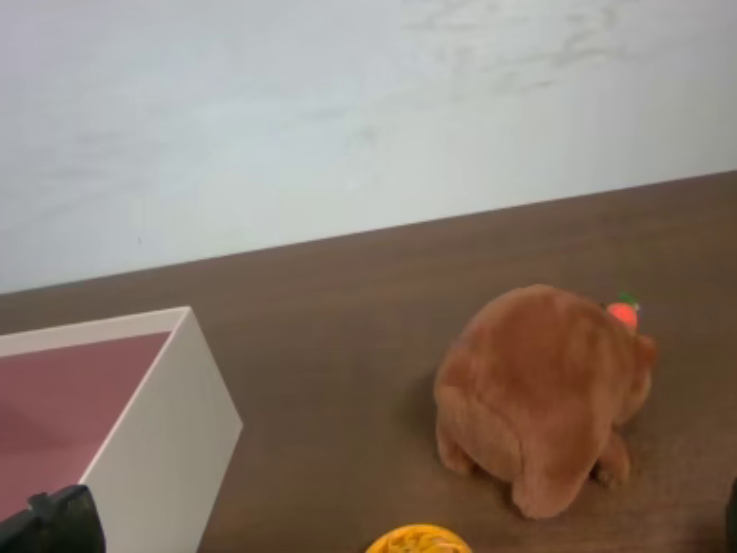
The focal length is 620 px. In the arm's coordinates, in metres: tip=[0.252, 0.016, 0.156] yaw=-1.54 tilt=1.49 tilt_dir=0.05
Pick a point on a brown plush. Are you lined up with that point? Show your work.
Brown plush: pixel (542, 379)
Where the gripper would land, going straight down: below the picture
Error right in the picture ≈ 0.045 m
Error up in the picture ≈ 0.157 m
Picture right, in the arm's axes = (cos(yaw), sin(yaw)) = (cos(-1.54), sin(-1.54)) = (0.031, -1.000)
Picture up, in the arm's axes = (-sin(yaw), cos(yaw)) = (1.000, 0.031)
Move = error right × picture right + error up × picture up = 0.045 × (0.031, -1.000) + 0.157 × (1.000, 0.031) = (0.158, -0.040) m
Goal = tip + move = (0.252, 0.016) + (0.158, -0.040) = (0.410, -0.024) m
Distance to move = √(0.158² + (-0.040)²) = 0.163 m
Lined up (within 0.02 m)? 0.163 ≥ 0.02, so no
